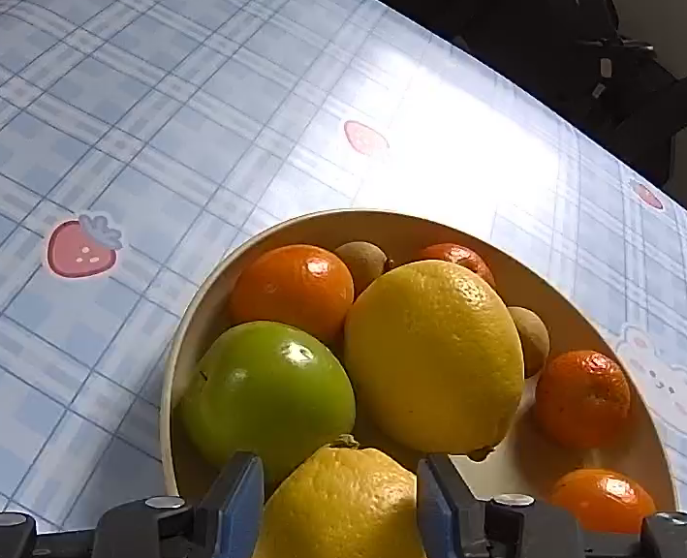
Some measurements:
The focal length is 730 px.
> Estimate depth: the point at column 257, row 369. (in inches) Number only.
7.3
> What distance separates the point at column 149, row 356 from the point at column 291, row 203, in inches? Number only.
3.9
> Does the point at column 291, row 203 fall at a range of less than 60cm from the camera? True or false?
True
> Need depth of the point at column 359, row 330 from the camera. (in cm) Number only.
21.9
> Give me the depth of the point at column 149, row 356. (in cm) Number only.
22.6
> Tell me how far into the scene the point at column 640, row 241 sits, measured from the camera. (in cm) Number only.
41.0
